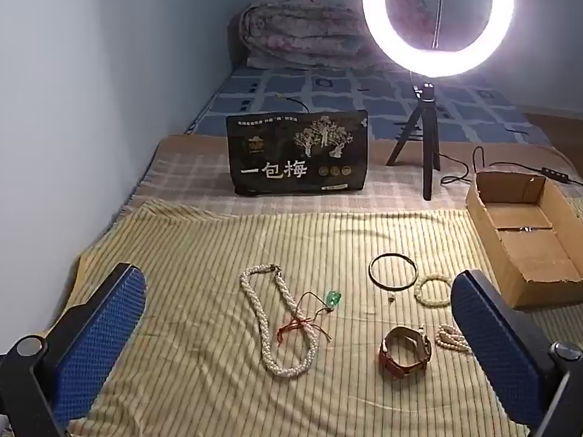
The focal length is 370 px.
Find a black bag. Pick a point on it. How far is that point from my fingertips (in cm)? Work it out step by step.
Where the fingertips would meet: pixel (292, 261), depth ≈ 13.1 cm
Black bag: pixel (278, 151), depth ≈ 62.6 cm
Forward = object depth − fingertip depth = 62.6 − 13.1 = 49.5 cm
Right of the fingertips ≈ -2.5 cm
Down from the fingertips ≈ -5.6 cm
Straight-line distance = √(forward² + right² + down²) = √(49.5² + (-2.5)² + (-5.6)²) = 49.9 cm
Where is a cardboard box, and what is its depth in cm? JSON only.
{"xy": [545, 257], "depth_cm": 47.8}
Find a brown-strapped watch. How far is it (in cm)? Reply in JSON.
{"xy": [402, 334], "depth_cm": 39.7}
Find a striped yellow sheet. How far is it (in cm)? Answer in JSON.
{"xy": [188, 407], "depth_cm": 31.9}
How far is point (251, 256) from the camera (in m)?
0.520
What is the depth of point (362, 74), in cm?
131.5
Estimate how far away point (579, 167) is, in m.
1.378
